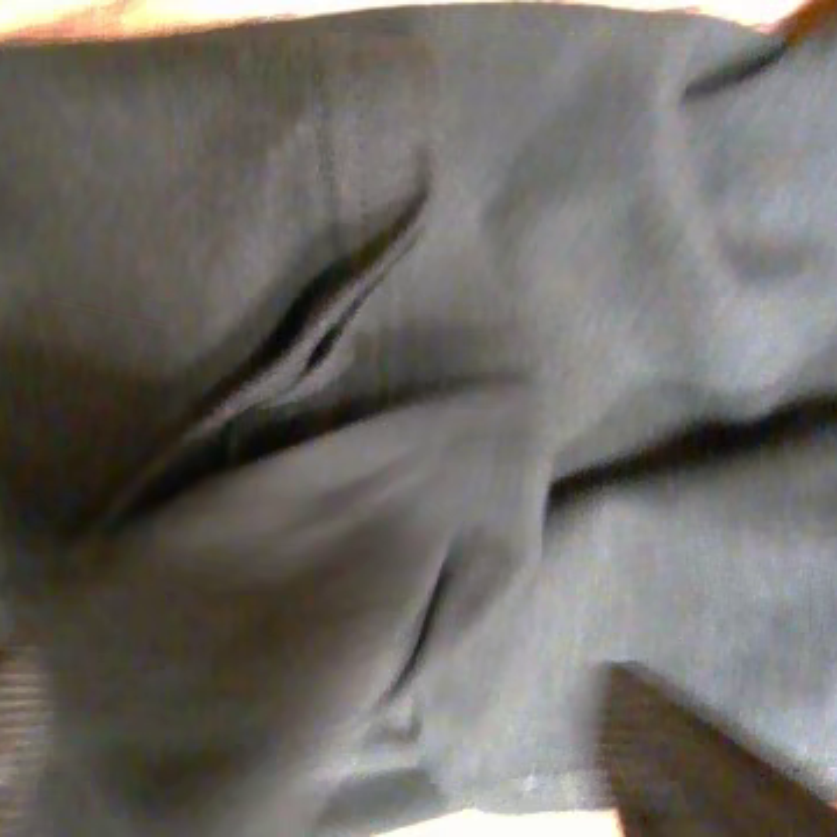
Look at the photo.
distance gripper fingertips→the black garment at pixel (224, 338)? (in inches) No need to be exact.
~3 in
